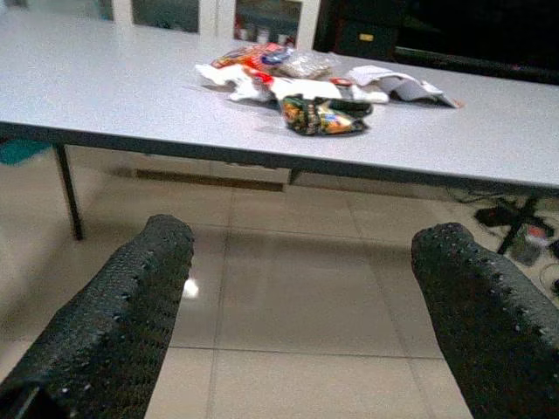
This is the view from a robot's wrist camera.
The depth at the surface at x=93, y=392 is 5.4 cm.
Between the surface at x=300, y=136 and the surface at x=524, y=281, the one that lies farther from the camera is the surface at x=300, y=136.
Between the surface at x=231, y=381 and the dark wrapper at x=320, y=118, the distance is 73.9 cm.
For the surface at x=257, y=82 versus the surface at x=140, y=319, the deeper object is the surface at x=257, y=82.
The dark wrapper at x=320, y=118 sits 42.3 cm from the camera.
The surface at x=333, y=127 sits 42.5 cm from the camera.
